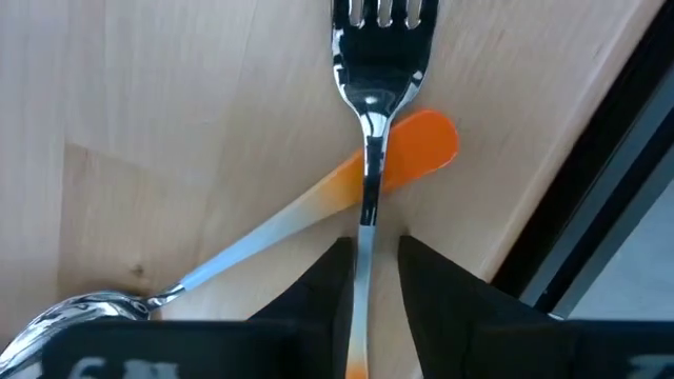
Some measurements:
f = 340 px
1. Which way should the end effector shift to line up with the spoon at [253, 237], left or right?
Left
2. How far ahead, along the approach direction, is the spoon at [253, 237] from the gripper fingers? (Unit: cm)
About 0.6 centimetres
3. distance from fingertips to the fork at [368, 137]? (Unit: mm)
About 37 millimetres
